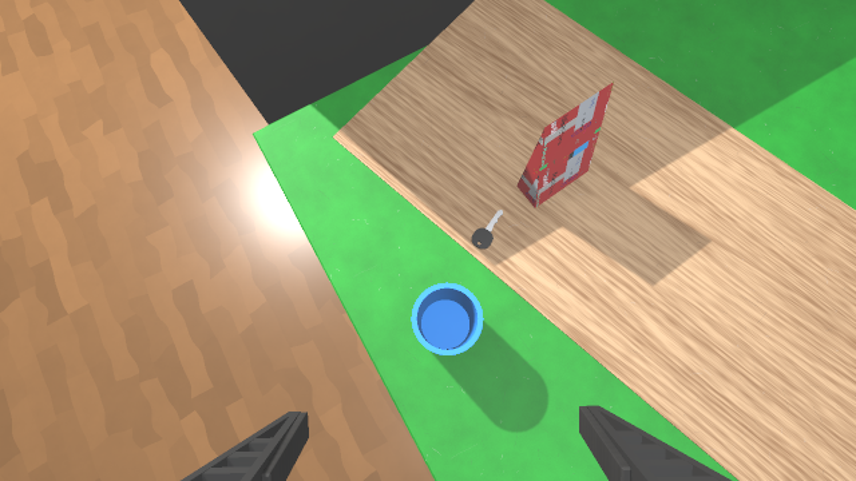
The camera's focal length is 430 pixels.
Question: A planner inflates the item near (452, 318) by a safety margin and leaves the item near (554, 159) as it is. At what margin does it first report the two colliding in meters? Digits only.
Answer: 0.130

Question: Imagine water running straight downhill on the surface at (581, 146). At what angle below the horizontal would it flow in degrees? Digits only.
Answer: 76

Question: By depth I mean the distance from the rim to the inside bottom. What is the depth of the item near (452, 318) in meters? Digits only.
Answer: 0.069

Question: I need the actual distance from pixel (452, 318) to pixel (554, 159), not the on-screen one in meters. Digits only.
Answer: 0.187

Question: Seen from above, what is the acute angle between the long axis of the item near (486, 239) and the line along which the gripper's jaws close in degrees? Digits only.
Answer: 53

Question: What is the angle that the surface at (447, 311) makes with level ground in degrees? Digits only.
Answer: 0

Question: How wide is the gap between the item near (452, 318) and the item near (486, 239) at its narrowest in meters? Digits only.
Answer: 0.058

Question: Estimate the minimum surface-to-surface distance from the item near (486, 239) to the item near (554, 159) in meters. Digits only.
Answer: 0.031

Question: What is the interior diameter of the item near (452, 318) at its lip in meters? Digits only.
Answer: 0.053

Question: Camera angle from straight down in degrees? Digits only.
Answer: 15

